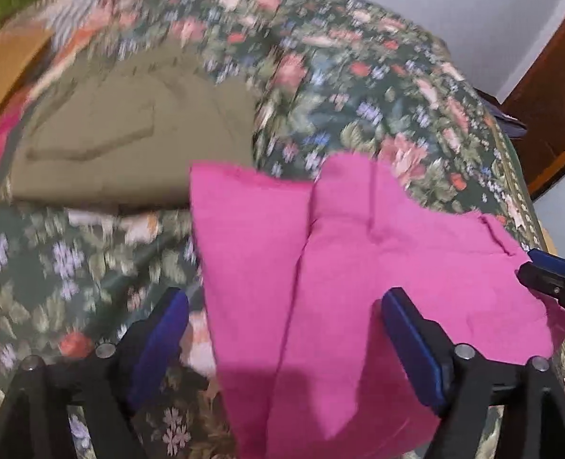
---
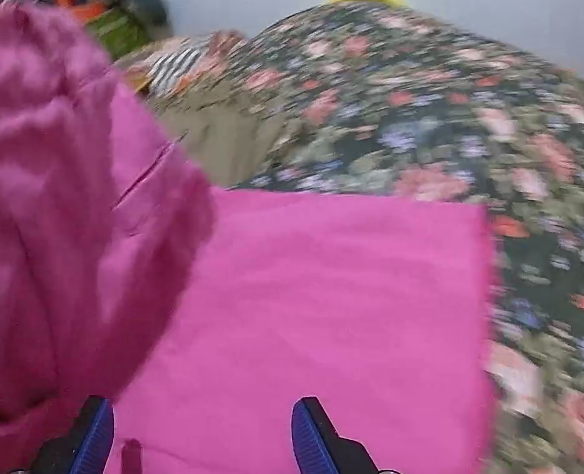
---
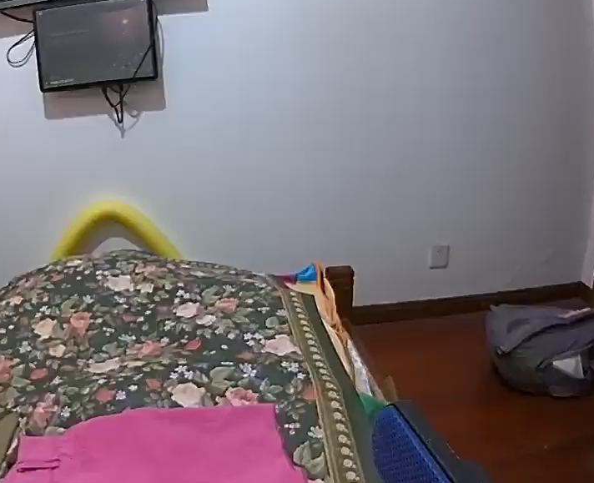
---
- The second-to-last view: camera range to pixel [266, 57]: 61.9 cm
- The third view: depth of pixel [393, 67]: 177.9 cm
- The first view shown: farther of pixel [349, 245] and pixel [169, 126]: pixel [169, 126]
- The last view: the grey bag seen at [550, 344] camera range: 147.2 cm
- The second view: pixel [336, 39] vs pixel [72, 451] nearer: pixel [72, 451]
